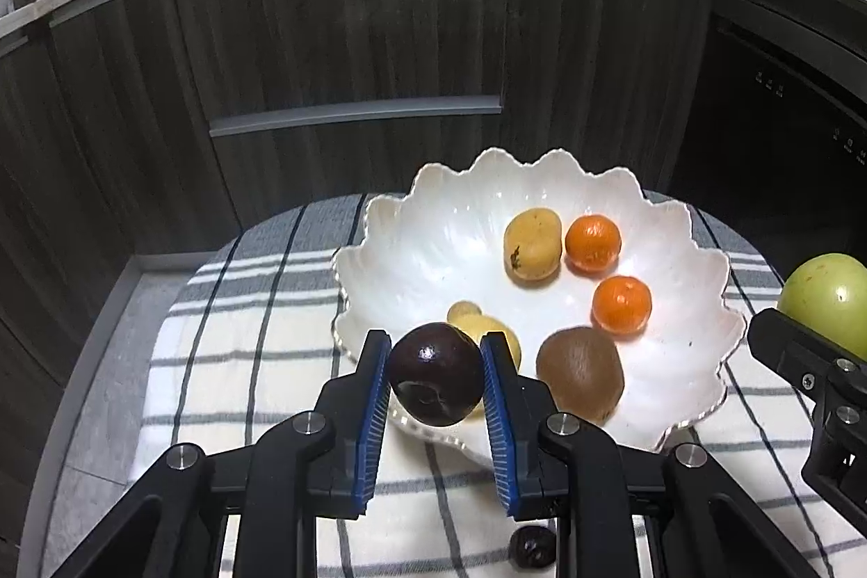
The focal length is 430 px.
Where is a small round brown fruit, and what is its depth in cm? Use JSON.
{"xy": [434, 366], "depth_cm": 10.3}
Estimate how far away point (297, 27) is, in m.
0.656
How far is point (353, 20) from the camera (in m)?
0.658
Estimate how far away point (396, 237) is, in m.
0.336
